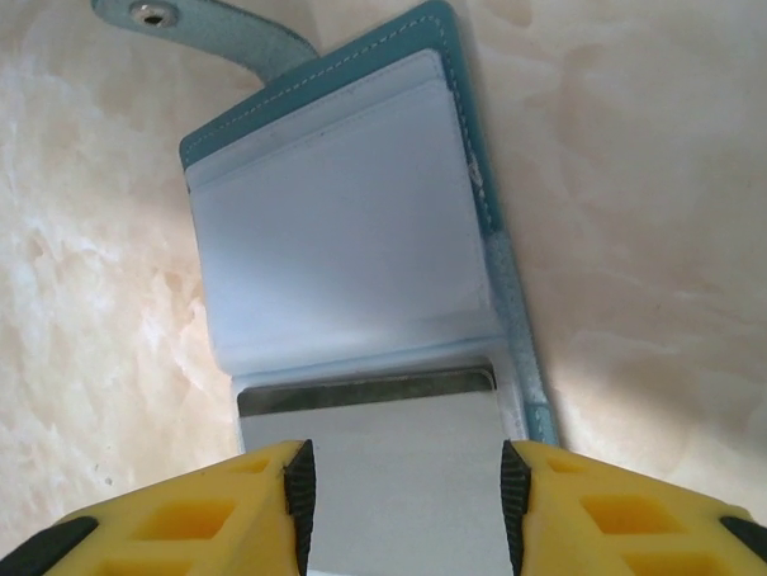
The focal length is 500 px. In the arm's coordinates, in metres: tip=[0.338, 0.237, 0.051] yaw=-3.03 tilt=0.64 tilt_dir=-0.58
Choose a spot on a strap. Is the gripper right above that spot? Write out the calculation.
Strap: at (190, 14)
Spot straight below the gripper: (475, 413)
Error right in the picture ≈ -0.084 m
Error up in the picture ≈ 0.109 m
Picture right, in the arm's axes = (cos(yaw), sin(yaw)) = (cos(-3.03), sin(-3.03)) = (-0.994, -0.111)
Picture up, in the arm's axes = (-sin(yaw), cos(yaw)) = (0.111, -0.994)
Move = error right * picture right + error up * picture up = -0.084 * (-0.994, -0.111) + 0.109 * (0.111, -0.994) = (0.096, -0.099) m
New position = tip + move = (0.338, 0.237) + (0.096, -0.099) = (0.434, 0.138) m
Distance to move = sqrt(0.096^2 + (-0.099)^2) = 0.138 m
Lined up (within 0.02 m)? 0.138 >= 0.02, so no
